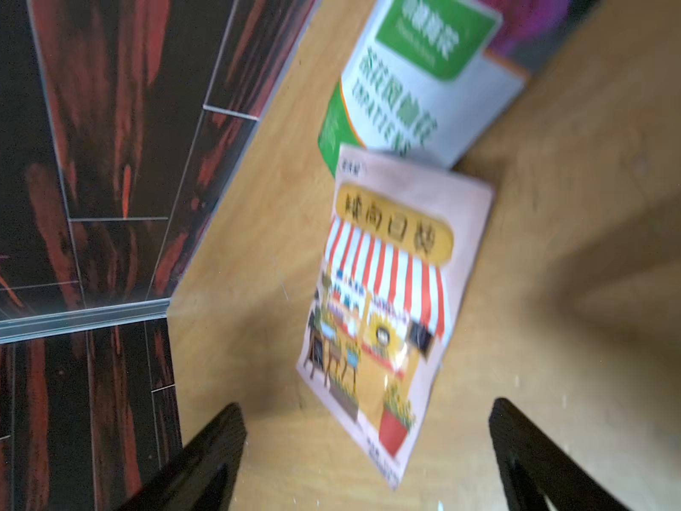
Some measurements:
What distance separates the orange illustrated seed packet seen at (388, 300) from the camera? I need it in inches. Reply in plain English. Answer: In camera coordinates, the orange illustrated seed packet seen at (388, 300) has a depth of 6.4 inches.
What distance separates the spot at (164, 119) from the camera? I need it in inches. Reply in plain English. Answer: In camera coordinates, the spot at (164, 119) has a depth of 12.1 inches.
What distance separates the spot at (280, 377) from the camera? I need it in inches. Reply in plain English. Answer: In camera coordinates, the spot at (280, 377) has a depth of 11.3 inches.
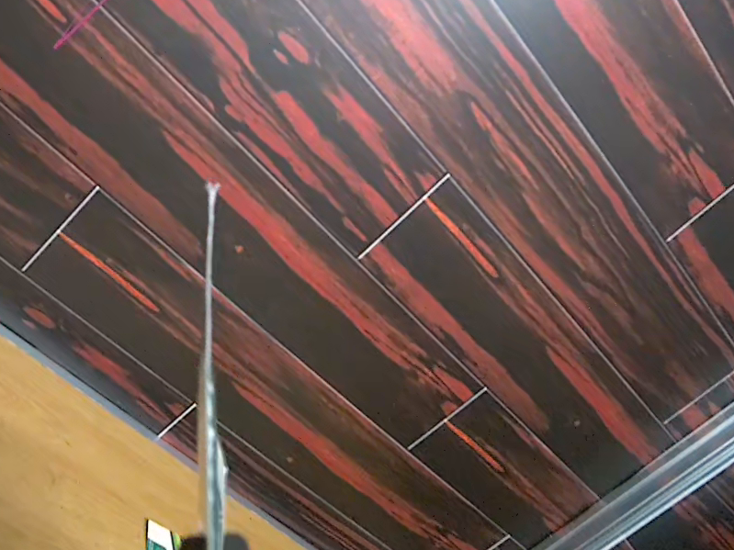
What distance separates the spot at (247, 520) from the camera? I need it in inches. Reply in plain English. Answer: In camera coordinates, the spot at (247, 520) has a depth of 26.5 inches.
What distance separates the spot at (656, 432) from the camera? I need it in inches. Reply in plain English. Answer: In camera coordinates, the spot at (656, 432) has a depth of 34.6 inches.
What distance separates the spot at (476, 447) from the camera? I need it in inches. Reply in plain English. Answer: In camera coordinates, the spot at (476, 447) has a depth of 31.5 inches.
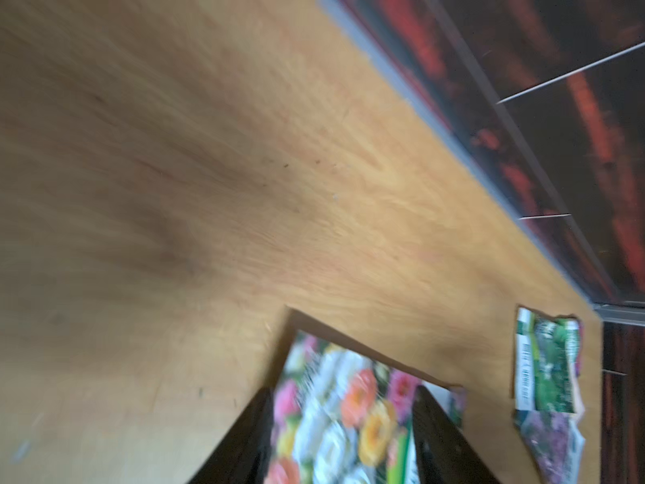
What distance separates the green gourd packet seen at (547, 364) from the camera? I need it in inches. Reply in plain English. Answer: In camera coordinates, the green gourd packet seen at (547, 364) has a depth of 14.8 inches.
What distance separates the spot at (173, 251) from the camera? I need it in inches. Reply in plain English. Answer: In camera coordinates, the spot at (173, 251) has a depth of 5.1 inches.
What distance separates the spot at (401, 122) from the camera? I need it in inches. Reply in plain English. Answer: In camera coordinates, the spot at (401, 122) has a depth of 9.4 inches.
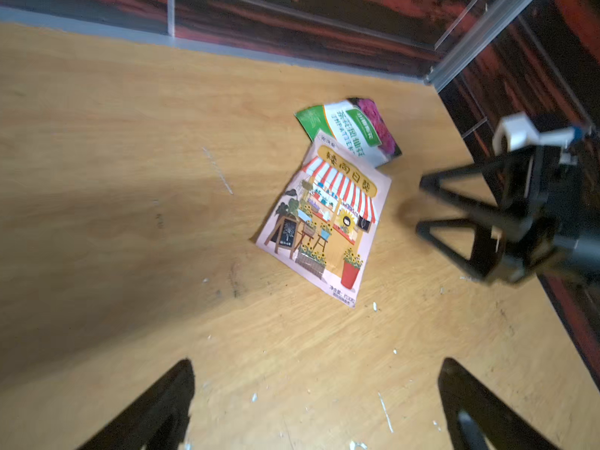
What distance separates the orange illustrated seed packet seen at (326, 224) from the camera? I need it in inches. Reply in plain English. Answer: In camera coordinates, the orange illustrated seed packet seen at (326, 224) has a depth of 10.7 inches.
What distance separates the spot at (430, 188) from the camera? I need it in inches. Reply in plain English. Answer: In camera coordinates, the spot at (430, 188) has a depth of 7.4 inches.
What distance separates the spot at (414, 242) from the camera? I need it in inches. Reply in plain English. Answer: In camera coordinates, the spot at (414, 242) has a depth of 12.7 inches.
